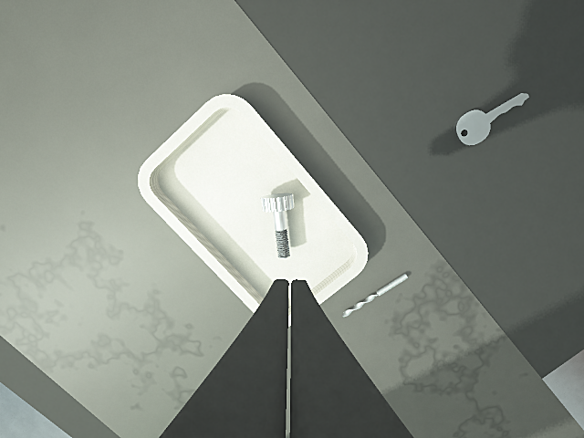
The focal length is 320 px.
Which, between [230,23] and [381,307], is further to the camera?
[381,307]

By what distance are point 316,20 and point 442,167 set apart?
0.374 feet

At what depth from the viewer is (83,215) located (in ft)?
0.663

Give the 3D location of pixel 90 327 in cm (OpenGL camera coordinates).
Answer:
(-13.9, -7.5, -21.8)

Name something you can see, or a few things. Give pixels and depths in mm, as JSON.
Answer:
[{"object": "bolt", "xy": [278, 211], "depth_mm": 179}, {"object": "tray", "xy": [225, 206], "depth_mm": 197}, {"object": "key", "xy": [482, 120], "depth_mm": 186}]

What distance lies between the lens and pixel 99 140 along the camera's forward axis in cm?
19.2

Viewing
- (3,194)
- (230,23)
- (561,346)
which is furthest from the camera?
(561,346)

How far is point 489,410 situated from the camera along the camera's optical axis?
0.758ft

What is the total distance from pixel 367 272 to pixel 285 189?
0.254 ft

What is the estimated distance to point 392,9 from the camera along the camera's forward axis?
0.177 meters

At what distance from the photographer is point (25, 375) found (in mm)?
227

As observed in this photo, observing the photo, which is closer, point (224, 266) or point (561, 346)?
point (224, 266)

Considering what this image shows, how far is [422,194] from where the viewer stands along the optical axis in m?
0.199

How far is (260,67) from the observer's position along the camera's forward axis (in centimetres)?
18.3

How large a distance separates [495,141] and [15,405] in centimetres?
143.5

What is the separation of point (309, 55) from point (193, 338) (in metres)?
0.197

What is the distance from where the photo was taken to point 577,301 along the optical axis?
0.700 ft

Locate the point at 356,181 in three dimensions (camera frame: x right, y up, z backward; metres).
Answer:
(0.040, 0.024, -0.197)
